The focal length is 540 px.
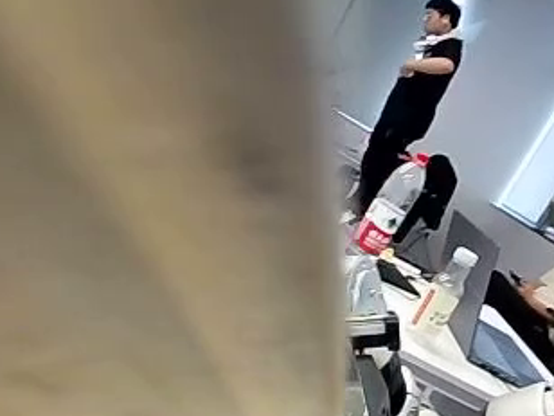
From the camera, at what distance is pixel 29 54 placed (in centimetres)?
5.6

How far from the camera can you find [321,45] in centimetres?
6.0

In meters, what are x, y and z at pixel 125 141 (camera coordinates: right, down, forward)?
(-0.013, -0.006, 0.049)

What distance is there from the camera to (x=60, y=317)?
0.053 meters

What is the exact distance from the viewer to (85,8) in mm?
61

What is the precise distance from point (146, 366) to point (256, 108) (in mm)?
30

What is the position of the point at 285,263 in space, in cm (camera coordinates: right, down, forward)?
(0.1, 0.5, 5.1)

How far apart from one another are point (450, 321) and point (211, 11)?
110.5 cm

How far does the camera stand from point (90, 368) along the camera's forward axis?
0.059 meters

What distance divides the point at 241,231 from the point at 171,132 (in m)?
0.011

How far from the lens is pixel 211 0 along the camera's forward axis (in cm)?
6.2

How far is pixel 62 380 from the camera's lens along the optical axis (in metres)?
0.059

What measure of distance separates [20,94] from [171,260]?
0.020 m

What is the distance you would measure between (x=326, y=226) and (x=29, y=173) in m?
0.026

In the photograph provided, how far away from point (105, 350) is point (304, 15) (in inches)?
1.61

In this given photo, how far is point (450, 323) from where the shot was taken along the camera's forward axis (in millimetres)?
1075

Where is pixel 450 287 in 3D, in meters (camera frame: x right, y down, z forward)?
(0.328, 0.150, 1.004)

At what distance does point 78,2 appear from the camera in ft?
0.202
